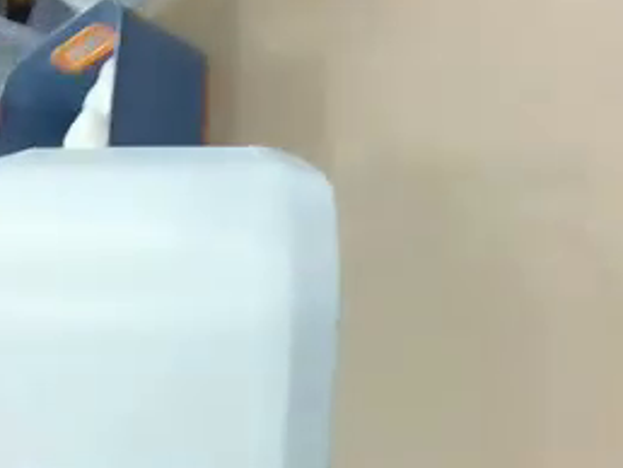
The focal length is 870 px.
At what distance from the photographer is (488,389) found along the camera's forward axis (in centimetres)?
46.3

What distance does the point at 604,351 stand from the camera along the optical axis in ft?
1.383

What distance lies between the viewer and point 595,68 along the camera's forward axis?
18.12 inches

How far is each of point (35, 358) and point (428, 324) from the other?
422 mm

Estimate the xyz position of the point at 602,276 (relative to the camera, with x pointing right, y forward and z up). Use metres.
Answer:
(0.149, 0.431, -0.021)

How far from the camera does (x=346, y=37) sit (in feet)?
1.989

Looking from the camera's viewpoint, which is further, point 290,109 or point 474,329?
point 290,109

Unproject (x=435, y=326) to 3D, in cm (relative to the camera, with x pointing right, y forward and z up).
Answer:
(7.2, 49.8, -5.3)

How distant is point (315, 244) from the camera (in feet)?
0.319

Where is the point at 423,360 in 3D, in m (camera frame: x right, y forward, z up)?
(0.065, 0.497, -0.072)

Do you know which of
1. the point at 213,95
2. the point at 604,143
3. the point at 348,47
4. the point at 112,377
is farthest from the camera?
the point at 213,95

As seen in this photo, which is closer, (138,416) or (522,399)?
(138,416)

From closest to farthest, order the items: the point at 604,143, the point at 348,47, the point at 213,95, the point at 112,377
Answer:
the point at 112,377, the point at 604,143, the point at 348,47, the point at 213,95

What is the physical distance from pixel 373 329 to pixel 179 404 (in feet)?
1.445

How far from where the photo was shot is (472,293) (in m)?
0.486

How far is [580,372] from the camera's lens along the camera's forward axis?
16.85 inches

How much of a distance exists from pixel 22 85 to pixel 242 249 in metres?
0.725

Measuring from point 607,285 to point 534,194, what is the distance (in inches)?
2.74

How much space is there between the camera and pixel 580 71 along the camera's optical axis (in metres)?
0.467

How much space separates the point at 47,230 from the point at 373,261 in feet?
1.496

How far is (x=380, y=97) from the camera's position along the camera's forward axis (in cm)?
56.9

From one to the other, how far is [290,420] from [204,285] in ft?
0.059

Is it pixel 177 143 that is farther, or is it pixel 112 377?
pixel 177 143
